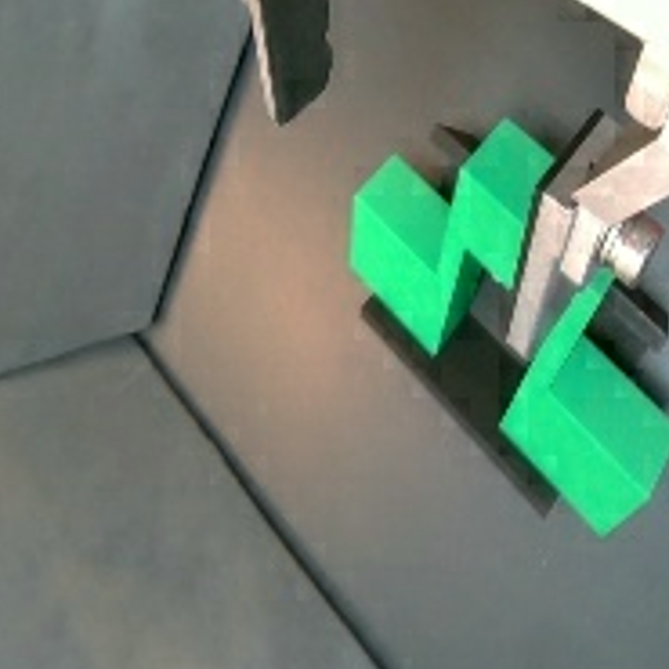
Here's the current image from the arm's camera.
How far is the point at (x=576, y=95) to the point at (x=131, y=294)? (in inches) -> Approximately 12.2 in.
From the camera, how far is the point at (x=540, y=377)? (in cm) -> Approximately 23.0 cm.
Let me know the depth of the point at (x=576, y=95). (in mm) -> Approximately 264 mm.
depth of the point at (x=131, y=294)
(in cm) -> Approximately 41.5 cm.
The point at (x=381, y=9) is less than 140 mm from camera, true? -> Nope.
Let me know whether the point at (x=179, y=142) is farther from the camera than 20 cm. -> Yep.
